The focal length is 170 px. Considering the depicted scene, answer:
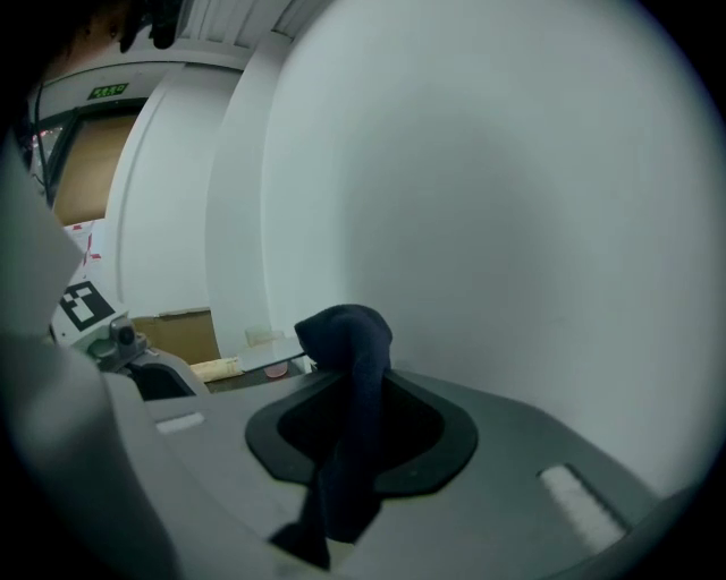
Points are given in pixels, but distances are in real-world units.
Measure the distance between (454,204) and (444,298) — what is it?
7.7 centimetres

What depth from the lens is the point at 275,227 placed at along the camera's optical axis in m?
0.43

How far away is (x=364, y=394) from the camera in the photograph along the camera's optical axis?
95 millimetres

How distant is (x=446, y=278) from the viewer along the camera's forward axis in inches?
5.22

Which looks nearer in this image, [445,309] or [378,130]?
[445,309]

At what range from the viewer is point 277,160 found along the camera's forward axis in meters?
0.41

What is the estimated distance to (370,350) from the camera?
10.2cm

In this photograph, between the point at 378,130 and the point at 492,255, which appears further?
the point at 378,130

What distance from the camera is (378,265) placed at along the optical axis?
7.37 inches

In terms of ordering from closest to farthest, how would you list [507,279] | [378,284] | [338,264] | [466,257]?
[507,279]
[466,257]
[378,284]
[338,264]

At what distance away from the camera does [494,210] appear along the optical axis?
98 millimetres

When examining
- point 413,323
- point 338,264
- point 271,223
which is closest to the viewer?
point 413,323

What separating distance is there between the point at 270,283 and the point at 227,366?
0.27 metres

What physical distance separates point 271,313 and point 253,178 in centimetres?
51.3

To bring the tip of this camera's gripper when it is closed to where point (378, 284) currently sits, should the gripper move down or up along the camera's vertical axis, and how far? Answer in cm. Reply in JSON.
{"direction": "up", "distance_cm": 5.5}

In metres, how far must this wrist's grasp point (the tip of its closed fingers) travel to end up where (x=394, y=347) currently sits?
0.09

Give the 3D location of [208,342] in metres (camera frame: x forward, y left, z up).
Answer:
(0.598, 0.711, -0.257)

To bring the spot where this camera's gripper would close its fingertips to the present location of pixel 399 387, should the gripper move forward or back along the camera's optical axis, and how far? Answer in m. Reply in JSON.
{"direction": "back", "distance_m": 0.022}

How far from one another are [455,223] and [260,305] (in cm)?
62.6

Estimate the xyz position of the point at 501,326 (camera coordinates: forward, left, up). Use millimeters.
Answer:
(102, -99, -29)

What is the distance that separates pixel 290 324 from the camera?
40.7cm

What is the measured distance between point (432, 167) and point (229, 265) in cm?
62.4

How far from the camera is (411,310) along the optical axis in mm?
162

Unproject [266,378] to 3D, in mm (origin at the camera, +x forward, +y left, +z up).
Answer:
(335, 227, -214)

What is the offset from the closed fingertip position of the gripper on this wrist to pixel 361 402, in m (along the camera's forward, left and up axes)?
(-0.012, -0.005, -0.019)

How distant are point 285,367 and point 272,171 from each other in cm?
56.5
